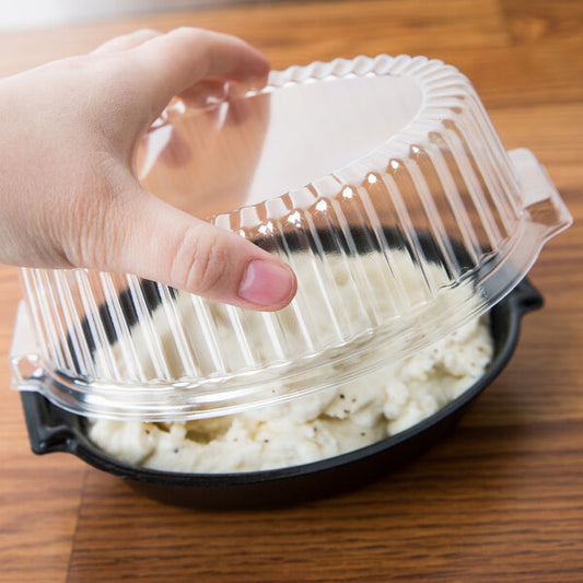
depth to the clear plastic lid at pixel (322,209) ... 0.36 metres.
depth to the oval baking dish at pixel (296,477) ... 0.36 metres.
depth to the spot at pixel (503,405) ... 0.42 metres.
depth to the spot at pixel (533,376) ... 0.42 metres.
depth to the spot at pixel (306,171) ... 0.37 metres.
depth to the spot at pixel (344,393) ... 0.38 metres.
